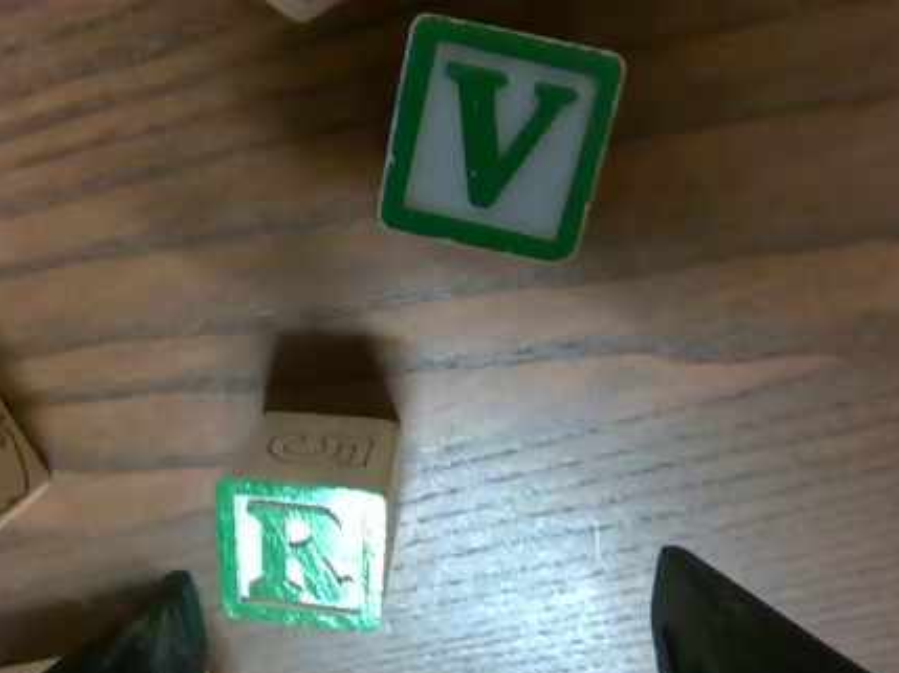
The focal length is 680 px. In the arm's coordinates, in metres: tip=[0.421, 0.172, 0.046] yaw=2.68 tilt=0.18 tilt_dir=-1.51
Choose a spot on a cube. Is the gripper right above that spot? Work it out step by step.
Cube: at (313, 481)
Where the gripper would land: (434, 469)
Gap right in the image ~ -0.019 m
Gap up in the image ~ 0.009 m
Image right, in the arm's axes = (cos(yaw), sin(yaw)) = (cos(2.68), sin(2.68)) = (-0.895, 0.445)
Image up, in the arm's axes = (-sin(yaw), cos(yaw)) = (-0.445, -0.895)
Move = gap right * image right + gap up * image up = -0.019 * (-0.895, 0.445) + 0.009 * (-0.445, -0.895) = (0.013, -0.017) m
New position = tip + move = (0.421, 0.172) + (0.013, -0.017) = (0.434, 0.155) m
Length of the move = sqrt(0.013**2 + (-0.017)**2) = 0.021 m
Lined up (within 0.02 m)? 0.021 >= 0.02, so no
